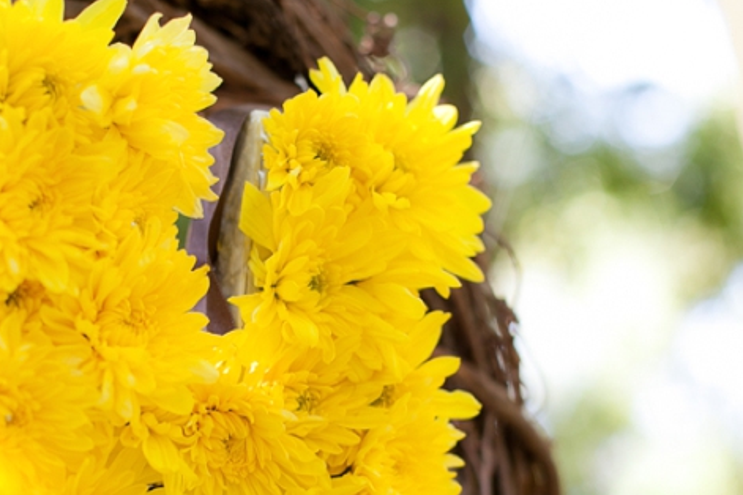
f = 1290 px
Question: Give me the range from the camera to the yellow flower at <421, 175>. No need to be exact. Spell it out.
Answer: Forty centimetres

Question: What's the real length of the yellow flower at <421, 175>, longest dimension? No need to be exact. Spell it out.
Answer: Eight centimetres

